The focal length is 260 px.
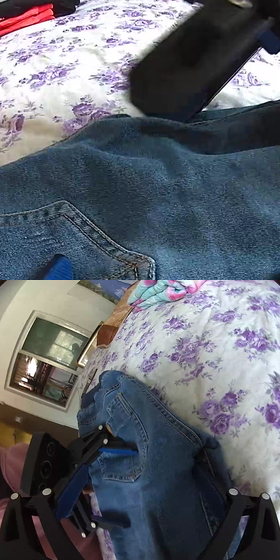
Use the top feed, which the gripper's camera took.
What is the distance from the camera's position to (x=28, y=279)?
0.091m

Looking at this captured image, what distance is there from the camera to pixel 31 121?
19.6 centimetres

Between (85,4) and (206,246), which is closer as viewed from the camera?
(206,246)

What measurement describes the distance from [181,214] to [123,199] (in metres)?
0.028

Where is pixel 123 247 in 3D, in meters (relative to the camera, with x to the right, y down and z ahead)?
(-0.008, 0.045, 0.103)

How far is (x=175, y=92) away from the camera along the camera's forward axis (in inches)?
2.50

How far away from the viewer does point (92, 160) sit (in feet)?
0.418

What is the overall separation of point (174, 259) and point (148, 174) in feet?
0.138

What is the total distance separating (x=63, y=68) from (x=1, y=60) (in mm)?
125

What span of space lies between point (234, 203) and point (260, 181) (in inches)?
0.83

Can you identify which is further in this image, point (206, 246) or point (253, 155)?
point (253, 155)

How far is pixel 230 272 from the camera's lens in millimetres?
92

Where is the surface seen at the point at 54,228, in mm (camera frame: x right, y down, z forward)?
(-41, 39, 110)

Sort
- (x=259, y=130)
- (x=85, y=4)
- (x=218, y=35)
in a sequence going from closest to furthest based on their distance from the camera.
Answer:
1. (x=218, y=35)
2. (x=259, y=130)
3. (x=85, y=4)

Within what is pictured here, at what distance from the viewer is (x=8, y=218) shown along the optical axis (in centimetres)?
11.1

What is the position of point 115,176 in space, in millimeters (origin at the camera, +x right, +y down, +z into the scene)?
(-12, 17, 122)

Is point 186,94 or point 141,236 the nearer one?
point 186,94

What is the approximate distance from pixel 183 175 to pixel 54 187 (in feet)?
0.210

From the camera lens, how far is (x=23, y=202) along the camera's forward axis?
117 millimetres

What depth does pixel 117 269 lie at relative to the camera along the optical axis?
0.316 ft

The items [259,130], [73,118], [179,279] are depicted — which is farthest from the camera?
[73,118]

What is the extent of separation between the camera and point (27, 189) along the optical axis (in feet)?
0.400

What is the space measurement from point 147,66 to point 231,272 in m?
0.086
